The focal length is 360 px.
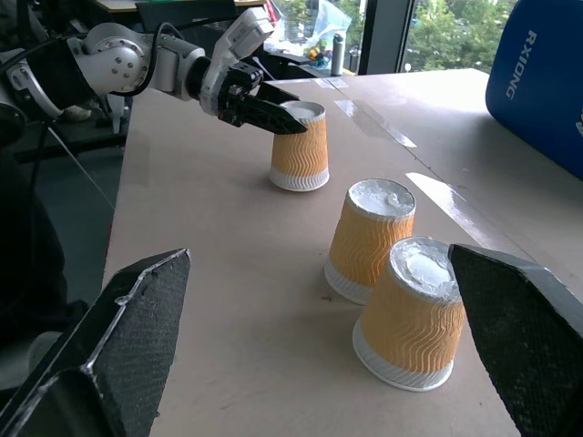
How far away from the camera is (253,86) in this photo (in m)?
0.39

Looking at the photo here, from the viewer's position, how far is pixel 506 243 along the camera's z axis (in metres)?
0.36

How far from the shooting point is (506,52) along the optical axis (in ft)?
1.82

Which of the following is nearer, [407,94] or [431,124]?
[431,124]

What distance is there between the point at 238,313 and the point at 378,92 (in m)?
0.58

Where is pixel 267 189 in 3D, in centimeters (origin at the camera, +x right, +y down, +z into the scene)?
(-2.2, -3.5, 43.0)

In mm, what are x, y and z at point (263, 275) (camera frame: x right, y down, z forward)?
(-19, 51, 323)

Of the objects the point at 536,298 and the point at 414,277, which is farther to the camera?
the point at 414,277

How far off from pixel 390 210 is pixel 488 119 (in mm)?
458

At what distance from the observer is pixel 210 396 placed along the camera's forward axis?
235 millimetres

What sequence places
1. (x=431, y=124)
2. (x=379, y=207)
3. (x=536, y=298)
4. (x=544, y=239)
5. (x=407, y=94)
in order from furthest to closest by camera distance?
(x=407, y=94) → (x=431, y=124) → (x=544, y=239) → (x=379, y=207) → (x=536, y=298)

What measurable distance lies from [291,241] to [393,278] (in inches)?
6.00

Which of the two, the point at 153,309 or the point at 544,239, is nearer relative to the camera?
the point at 153,309

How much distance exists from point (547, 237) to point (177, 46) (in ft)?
1.44

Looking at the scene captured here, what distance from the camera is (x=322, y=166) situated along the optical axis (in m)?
0.42

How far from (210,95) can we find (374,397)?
32.2 centimetres

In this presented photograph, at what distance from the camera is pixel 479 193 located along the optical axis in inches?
16.88

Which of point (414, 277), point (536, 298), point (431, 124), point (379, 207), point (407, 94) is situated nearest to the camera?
point (536, 298)

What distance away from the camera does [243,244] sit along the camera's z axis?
355 millimetres

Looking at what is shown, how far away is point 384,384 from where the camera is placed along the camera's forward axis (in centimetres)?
24.3

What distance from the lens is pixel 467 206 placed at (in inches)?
16.07

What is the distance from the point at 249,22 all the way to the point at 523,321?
1.214 ft

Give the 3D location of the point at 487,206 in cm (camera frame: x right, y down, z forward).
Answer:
(23.2, -1.5, 40.8)
